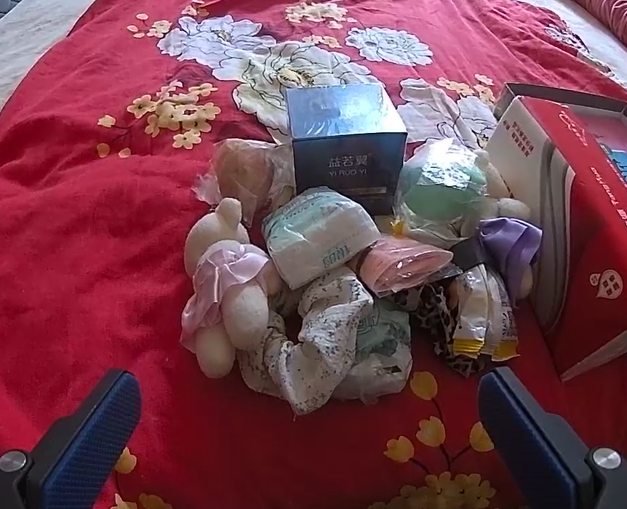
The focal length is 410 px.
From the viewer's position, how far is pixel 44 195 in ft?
0.87

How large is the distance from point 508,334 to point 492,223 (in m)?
0.07

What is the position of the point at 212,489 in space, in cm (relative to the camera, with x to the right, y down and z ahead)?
(-5.3, 12.4, 18.8)

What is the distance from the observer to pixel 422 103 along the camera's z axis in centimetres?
37.2

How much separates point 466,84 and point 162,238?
0.36m

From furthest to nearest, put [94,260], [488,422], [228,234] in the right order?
[94,260] > [228,234] > [488,422]

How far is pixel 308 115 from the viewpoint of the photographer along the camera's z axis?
0.26 metres

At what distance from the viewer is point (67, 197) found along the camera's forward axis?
0.873ft

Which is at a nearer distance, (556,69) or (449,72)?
(449,72)

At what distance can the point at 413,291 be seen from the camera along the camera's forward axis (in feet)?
0.70

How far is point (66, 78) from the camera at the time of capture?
359mm

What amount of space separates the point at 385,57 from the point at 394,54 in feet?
0.06

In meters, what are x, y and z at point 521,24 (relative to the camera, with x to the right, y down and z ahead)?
(0.346, -0.381, 0.543)

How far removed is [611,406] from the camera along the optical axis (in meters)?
0.22

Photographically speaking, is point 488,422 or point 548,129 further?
point 548,129

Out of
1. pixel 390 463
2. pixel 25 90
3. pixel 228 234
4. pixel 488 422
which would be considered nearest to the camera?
pixel 488 422

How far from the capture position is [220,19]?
0.48 metres

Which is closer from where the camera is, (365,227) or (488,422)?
(488,422)

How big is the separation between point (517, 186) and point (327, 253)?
5.91 inches

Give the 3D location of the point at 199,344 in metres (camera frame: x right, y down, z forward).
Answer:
(-0.056, 0.044, 0.194)

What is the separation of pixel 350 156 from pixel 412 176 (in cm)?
4.5

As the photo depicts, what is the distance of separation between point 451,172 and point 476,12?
1.711 ft

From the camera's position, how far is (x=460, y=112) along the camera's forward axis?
0.37 meters
